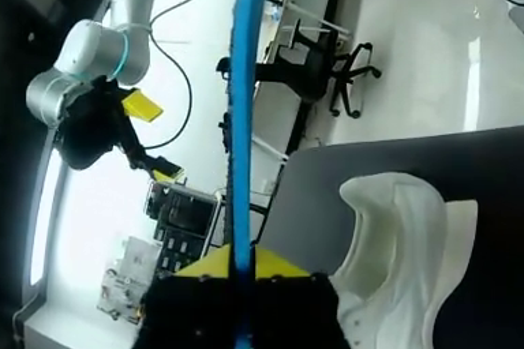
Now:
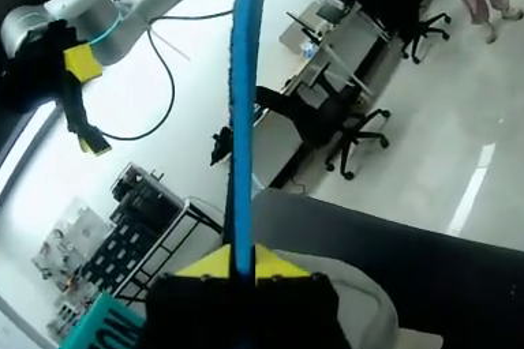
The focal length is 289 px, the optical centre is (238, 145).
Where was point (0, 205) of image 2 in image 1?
[48, 270]
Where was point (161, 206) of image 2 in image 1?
[197, 208]
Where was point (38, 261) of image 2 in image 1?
[103, 305]
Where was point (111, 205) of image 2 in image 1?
[150, 225]
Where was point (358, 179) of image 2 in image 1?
[365, 114]
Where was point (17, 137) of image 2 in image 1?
[38, 201]
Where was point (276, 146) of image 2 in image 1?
[279, 113]
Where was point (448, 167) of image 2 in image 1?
[442, 74]
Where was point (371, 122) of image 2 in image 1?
[357, 58]
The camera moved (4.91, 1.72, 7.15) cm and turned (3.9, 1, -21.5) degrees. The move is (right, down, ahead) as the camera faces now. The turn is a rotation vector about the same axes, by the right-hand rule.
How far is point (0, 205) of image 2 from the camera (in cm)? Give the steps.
Same point in image 1: (48, 270)
Lens distortion: too large to triangulate
Depth ≈ 279.4 cm
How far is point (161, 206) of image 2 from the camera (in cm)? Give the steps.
Same point in image 1: (197, 208)
Lens distortion: small
Corrected for the turn = (197, 208) rotated by (-3.9, -1, 21.5) degrees = (167, 208)
Disparity in x = 167 − 161 = 6 px, too small to triangulate
Depth ≈ 256.2 cm
